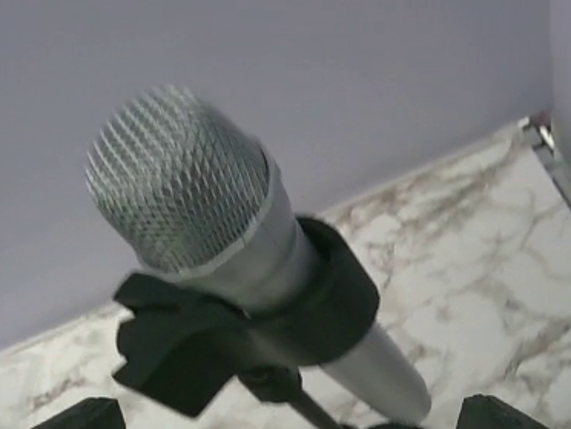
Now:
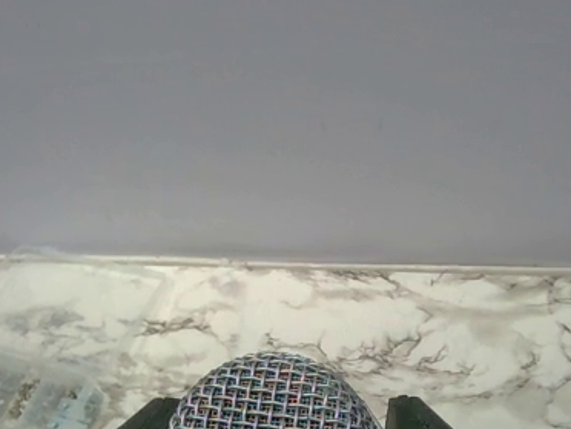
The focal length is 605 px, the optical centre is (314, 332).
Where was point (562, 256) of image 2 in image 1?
[348, 188]
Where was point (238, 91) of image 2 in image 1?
out of view
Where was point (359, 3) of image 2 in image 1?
[43, 60]
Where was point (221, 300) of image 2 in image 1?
[88, 352]
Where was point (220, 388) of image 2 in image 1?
moved
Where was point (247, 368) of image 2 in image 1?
moved
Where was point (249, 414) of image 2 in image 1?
moved
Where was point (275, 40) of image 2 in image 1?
out of view
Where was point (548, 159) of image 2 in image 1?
[277, 115]
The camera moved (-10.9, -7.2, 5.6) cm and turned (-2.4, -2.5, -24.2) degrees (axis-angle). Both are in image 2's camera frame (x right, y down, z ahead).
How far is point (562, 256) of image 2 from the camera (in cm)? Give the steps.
In image 1: (348, 188)
Lens distortion: small
With the camera's turn undone = (348, 188) rotated by (2.4, 2.5, 24.2) degrees = (437, 193)
Shift in x = 437 - 562 = -125 px
Pixels from centre = 437 - 314 = 123 px
Depth = (focal length × move right - pixels from centre × move ahead) / shift = (605 × (-10.9) - 123 × 5.6) / (-125) = (-6594.5 - 688.8) / (-125) = -7283.3 / (-125) = 58.3 cm
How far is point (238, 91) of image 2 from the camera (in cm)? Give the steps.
In image 1: out of view, so can't triangulate
Depth ≈ 46.5 cm
